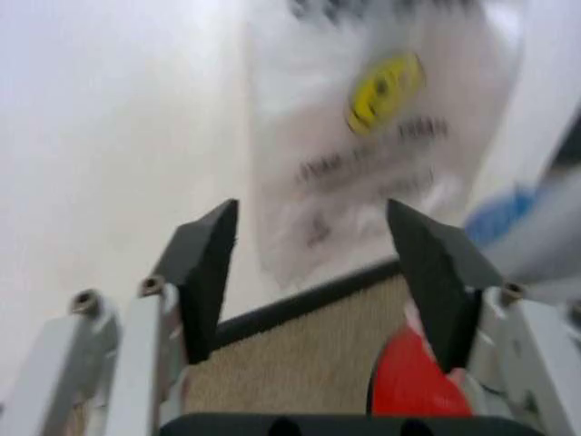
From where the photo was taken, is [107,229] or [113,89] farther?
[107,229]

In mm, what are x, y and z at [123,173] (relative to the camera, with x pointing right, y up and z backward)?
(-184, 41, -324)

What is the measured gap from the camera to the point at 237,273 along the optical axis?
47.0 centimetres

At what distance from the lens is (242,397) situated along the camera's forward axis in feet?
1.645

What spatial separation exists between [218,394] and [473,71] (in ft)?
1.698

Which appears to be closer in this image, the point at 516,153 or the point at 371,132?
the point at 371,132

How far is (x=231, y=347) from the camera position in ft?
1.796

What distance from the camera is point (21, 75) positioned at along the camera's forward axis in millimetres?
251

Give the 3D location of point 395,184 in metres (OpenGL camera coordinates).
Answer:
(0.152, 0.039, -0.419)

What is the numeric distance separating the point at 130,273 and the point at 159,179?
12.3 cm

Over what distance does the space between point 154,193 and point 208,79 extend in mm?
122

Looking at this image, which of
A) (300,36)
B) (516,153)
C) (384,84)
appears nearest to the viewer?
(300,36)

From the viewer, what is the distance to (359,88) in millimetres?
312

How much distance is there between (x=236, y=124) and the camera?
1.115 ft

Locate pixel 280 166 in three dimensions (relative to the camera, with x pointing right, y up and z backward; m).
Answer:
(-0.009, 0.045, -0.319)

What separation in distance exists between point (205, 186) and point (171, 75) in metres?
0.109

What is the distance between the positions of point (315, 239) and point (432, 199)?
202 mm

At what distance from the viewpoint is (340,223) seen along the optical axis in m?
0.394

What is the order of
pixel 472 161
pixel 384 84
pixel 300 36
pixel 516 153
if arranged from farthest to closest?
pixel 516 153, pixel 472 161, pixel 384 84, pixel 300 36

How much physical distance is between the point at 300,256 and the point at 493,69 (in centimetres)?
28.9

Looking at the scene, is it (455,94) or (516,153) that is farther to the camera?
(516,153)

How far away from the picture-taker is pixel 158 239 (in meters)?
0.384

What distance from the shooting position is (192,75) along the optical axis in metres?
0.298
